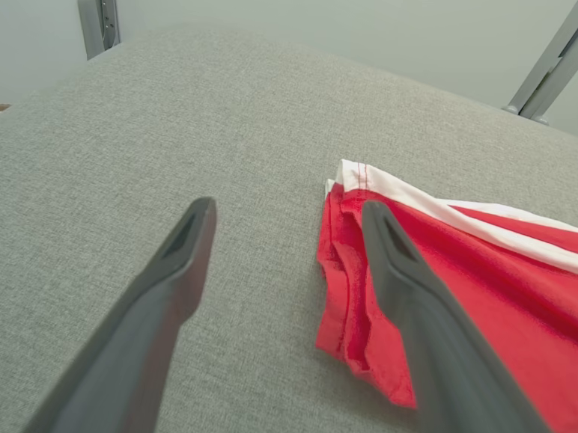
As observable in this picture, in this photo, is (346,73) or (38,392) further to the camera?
(346,73)

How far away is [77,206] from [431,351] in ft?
0.744

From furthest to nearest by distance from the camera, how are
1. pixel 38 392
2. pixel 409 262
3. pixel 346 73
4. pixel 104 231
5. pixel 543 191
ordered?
pixel 346 73, pixel 543 191, pixel 104 231, pixel 38 392, pixel 409 262

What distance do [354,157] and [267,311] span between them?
15.4 cm

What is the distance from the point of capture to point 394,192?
0.249 m

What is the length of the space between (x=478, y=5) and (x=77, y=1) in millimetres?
806

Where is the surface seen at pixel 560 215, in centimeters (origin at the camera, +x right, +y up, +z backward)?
(22.5, 0.1, -30.3)

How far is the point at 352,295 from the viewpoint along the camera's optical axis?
0.204 m

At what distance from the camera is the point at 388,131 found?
0.337m

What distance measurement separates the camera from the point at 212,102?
319mm

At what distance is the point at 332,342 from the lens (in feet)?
0.648

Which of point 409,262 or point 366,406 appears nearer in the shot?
point 409,262

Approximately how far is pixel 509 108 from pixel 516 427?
89.2 centimetres

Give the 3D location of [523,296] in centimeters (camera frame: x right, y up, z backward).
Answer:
(14.2, -4.8, -22.5)

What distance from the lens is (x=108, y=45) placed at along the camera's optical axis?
92.7cm

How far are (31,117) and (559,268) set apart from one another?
401mm

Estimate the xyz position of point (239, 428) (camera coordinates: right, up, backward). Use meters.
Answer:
(-0.023, -0.100, -0.176)

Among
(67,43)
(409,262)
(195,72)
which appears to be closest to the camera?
(409,262)

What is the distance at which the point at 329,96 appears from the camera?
361mm

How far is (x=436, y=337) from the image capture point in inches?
2.76

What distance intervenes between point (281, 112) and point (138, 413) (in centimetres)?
29.4

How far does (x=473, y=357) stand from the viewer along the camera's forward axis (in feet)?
0.214

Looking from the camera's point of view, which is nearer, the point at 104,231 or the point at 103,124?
the point at 104,231
